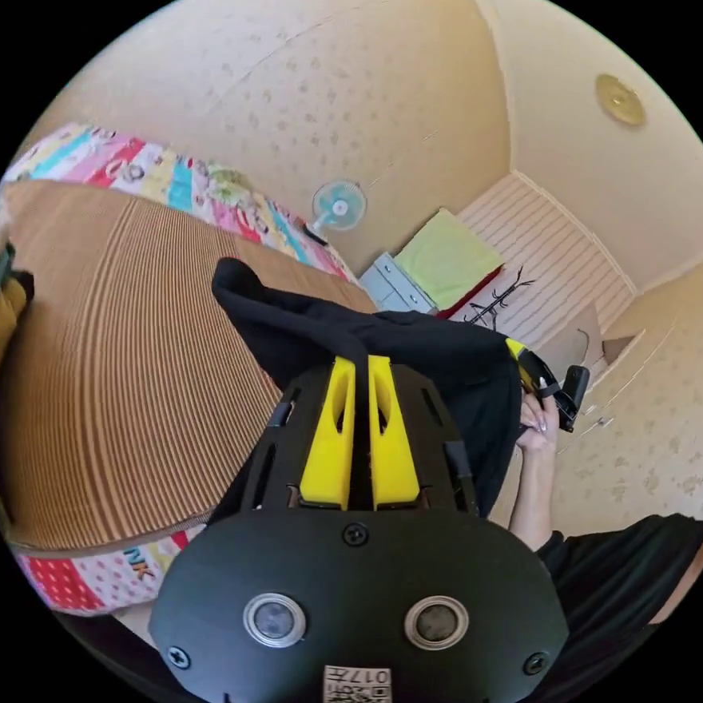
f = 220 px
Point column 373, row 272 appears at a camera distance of 2.53 m.
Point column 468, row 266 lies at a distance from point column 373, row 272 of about 1.09 m.
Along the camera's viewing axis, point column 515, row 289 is 2.17 m out.
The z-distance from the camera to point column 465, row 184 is 2.15 m.
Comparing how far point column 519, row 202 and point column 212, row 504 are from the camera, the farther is point column 519, row 202.
